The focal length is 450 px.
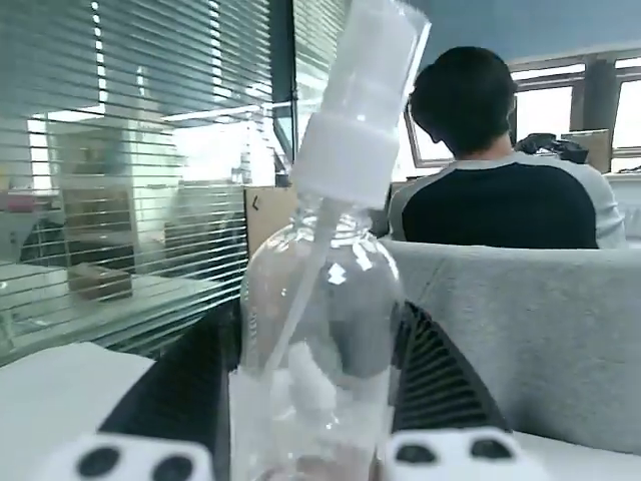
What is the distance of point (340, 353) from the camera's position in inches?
4.74

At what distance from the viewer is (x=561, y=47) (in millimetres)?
1865

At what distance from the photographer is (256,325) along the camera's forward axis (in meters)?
0.121

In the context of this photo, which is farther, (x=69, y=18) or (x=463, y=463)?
(x=69, y=18)

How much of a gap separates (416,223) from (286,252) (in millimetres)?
792

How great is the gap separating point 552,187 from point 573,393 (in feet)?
1.367

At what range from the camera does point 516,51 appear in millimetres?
1960

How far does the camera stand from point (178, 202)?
3.305 ft

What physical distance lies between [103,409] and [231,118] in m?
0.789

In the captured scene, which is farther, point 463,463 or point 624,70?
point 624,70

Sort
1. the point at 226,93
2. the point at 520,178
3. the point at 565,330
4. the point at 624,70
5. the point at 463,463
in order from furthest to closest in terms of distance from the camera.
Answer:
the point at 624,70 > the point at 226,93 > the point at 520,178 > the point at 565,330 > the point at 463,463

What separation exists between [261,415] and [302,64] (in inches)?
54.84

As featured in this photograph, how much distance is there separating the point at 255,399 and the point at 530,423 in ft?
1.525

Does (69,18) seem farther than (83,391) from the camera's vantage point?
Yes

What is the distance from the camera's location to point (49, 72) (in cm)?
77.9

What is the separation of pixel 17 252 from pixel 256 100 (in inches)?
27.25

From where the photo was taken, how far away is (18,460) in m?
0.439

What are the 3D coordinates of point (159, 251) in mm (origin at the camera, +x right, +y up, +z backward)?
(-363, -22, -968)

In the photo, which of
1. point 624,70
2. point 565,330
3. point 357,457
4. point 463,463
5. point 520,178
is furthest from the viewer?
point 624,70

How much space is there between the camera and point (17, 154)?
741 millimetres

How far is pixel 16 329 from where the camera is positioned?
28.70 inches

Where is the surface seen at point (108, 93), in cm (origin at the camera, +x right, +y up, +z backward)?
(-42.3, 28.1, -86.9)

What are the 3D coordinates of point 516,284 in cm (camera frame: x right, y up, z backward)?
(19.1, -4.4, -46.2)
